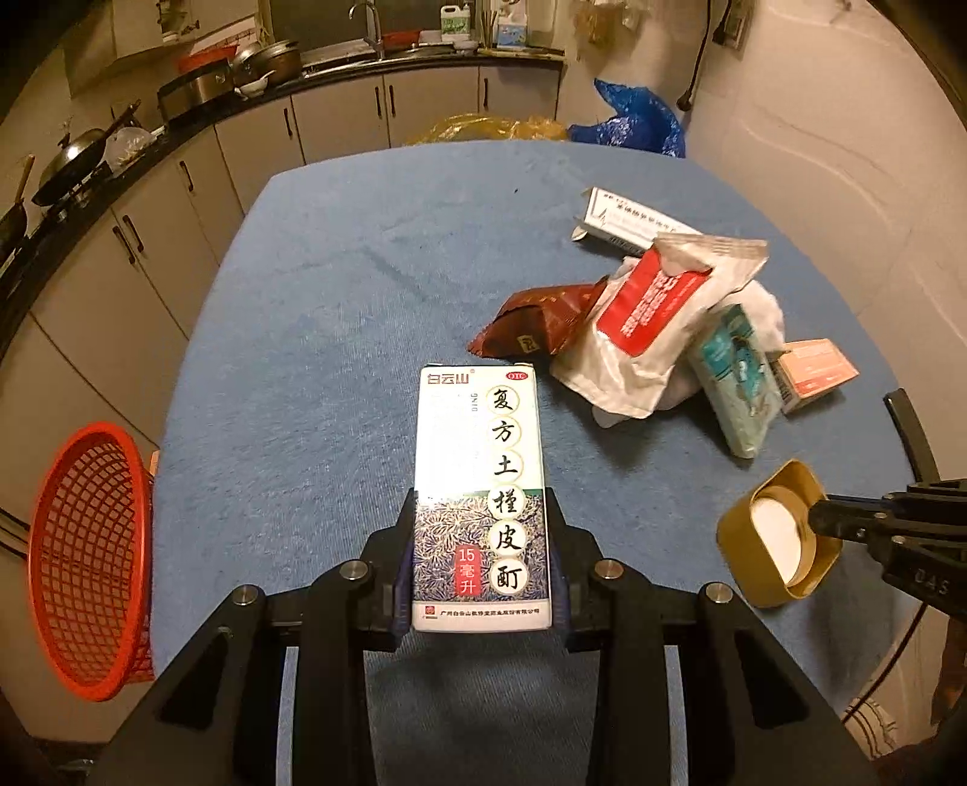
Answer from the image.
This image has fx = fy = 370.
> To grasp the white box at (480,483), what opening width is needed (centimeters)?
3.4 cm
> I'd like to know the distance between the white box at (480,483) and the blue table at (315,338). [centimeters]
17.3 cm
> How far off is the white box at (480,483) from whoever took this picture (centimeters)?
9.5 cm
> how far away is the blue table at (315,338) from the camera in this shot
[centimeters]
21.8 cm
